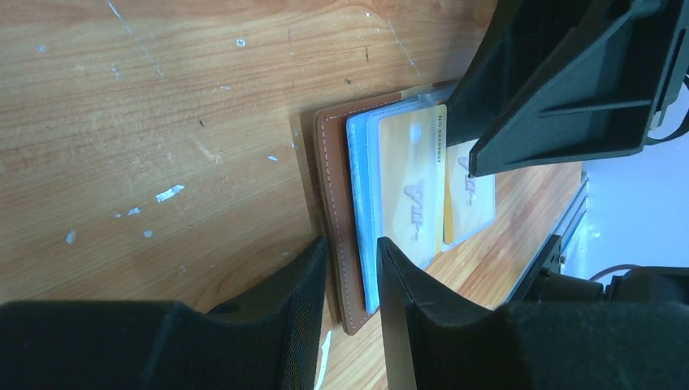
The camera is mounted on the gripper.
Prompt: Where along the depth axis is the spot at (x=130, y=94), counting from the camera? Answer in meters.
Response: 0.094 m

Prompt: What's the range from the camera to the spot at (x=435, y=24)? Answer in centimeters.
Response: 19.9 cm

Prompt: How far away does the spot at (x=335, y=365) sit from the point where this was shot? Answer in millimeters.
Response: 170 mm

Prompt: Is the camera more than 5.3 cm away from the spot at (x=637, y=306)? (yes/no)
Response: no

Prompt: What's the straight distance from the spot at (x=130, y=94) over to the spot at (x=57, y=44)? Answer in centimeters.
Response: 1.8 cm

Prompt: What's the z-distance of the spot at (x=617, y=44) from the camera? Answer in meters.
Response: 0.147 m

